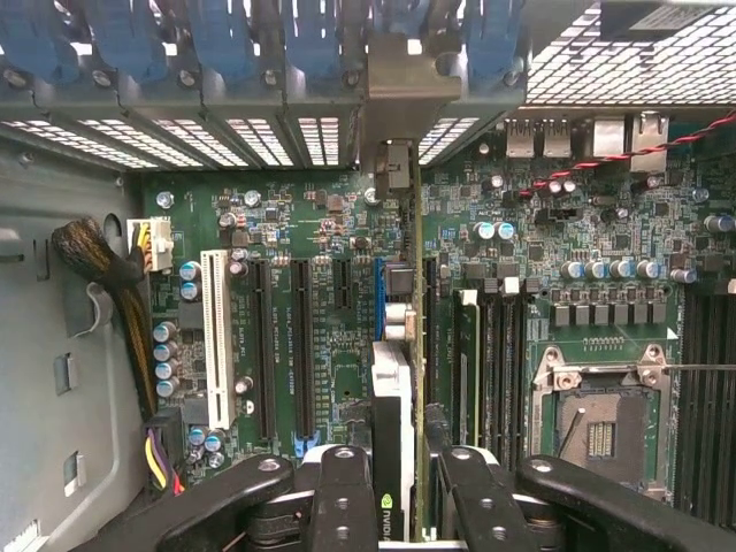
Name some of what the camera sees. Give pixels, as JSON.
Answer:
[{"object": "gpu", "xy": [391, 427]}]

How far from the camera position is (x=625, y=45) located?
0.429ft

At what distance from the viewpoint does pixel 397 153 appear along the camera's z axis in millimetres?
137

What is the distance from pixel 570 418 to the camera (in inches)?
9.38

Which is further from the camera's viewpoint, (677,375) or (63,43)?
(677,375)

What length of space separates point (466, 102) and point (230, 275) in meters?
0.147

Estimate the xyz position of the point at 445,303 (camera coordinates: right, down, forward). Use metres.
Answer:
(0.040, 0.011, 0.231)

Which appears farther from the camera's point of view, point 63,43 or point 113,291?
point 113,291

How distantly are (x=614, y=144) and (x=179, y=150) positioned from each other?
183 millimetres

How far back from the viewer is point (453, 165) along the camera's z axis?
0.225 meters

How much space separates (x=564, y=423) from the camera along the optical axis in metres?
0.238

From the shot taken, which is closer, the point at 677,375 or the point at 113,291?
the point at 113,291

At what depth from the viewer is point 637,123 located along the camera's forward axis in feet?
0.652

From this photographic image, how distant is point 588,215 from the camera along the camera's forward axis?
0.231 metres

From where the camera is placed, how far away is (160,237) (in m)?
0.204

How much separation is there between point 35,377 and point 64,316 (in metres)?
0.026

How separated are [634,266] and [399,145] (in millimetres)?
166

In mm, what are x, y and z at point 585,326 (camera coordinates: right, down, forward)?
(115, 23, 236)
